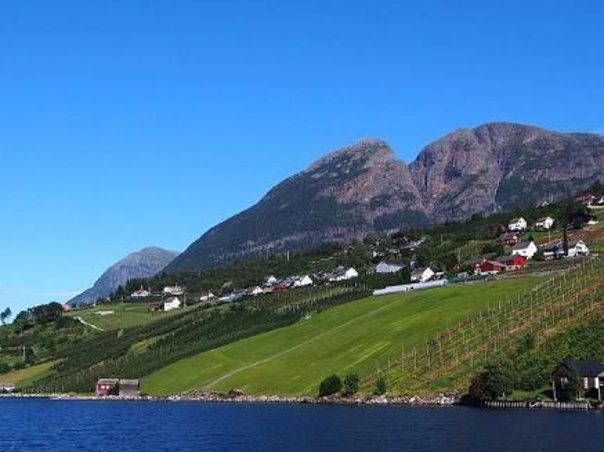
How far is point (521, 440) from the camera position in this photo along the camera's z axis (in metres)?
80.1

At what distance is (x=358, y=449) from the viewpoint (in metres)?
78.2

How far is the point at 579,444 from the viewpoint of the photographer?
75.7 meters

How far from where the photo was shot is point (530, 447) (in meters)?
74.8
